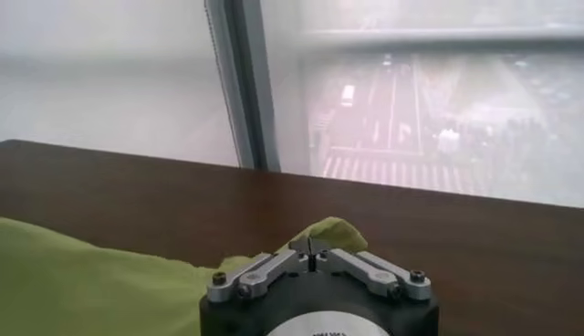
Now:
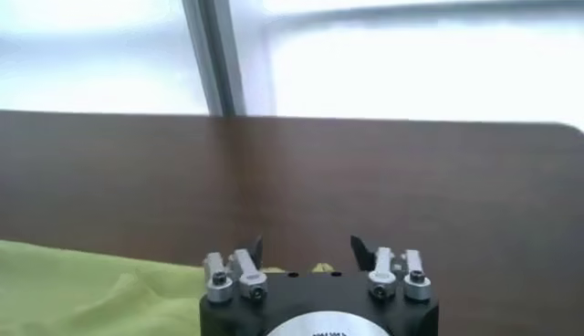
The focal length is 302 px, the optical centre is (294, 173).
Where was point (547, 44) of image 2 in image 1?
out of view
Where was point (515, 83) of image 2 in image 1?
out of view
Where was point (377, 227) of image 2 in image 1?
out of view
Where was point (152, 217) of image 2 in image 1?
out of view
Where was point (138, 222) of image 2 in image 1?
out of view
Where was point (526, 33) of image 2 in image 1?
out of view
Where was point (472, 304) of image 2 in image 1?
out of view
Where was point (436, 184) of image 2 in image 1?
out of view
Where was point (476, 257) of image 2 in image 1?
out of view
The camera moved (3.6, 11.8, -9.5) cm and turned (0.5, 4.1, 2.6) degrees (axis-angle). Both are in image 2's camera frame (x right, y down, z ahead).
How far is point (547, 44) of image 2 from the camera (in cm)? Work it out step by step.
In image 1: out of view, so can't triangulate
Depth ≈ 57.2 cm
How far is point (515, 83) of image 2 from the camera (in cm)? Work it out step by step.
In image 1: out of view, so can't triangulate
Depth ≈ 61.7 cm
